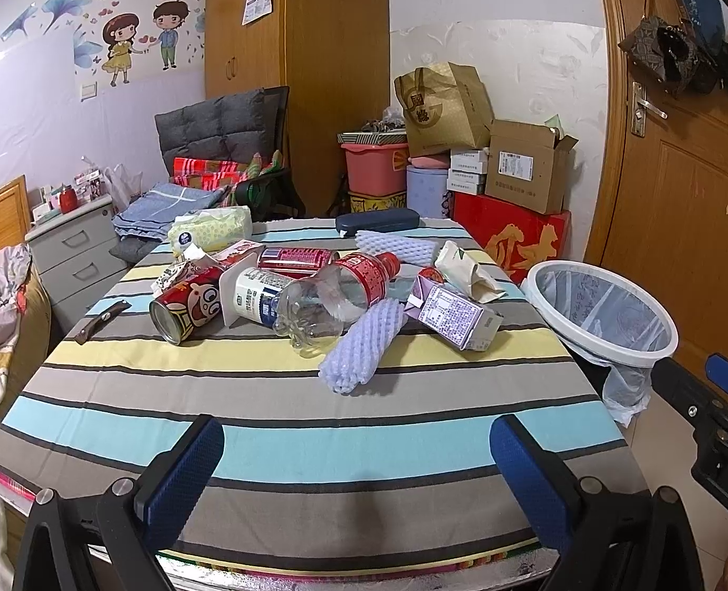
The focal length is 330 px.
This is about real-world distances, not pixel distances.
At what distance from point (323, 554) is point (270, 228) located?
0.525 m

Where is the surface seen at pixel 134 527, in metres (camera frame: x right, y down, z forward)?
(-0.052, 0.051, 0.044)

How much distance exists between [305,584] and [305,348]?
0.192 meters

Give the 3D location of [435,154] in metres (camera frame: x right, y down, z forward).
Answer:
(0.253, -0.505, 1.059)

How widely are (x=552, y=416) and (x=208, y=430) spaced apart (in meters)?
0.225

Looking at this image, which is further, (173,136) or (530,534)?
(173,136)

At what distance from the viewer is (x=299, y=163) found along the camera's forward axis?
109.8 centimetres

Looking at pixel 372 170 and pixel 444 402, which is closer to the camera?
pixel 444 402

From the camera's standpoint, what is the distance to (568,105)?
2.535ft

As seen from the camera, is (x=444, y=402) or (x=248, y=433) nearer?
(x=248, y=433)

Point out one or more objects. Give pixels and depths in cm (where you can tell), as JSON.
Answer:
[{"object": "tissue pack", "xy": [210, 228], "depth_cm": 46.4}, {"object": "red cartoon can", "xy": [186, 304], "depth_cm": 26.8}, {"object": "lilac foam net sleeve", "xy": [363, 347]}, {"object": "purple carton", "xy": [455, 315], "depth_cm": 24.4}, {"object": "crumpled beige wrapper", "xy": [463, 270], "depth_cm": 33.0}, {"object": "striped tablecloth", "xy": [310, 428], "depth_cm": 19.9}]

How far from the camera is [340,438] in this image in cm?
19.3

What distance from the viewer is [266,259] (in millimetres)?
339

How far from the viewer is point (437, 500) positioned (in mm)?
152

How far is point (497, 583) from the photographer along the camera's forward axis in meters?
0.104

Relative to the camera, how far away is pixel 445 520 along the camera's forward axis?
0.462ft

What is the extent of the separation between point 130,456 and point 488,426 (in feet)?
0.833

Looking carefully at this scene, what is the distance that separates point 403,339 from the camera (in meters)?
0.286
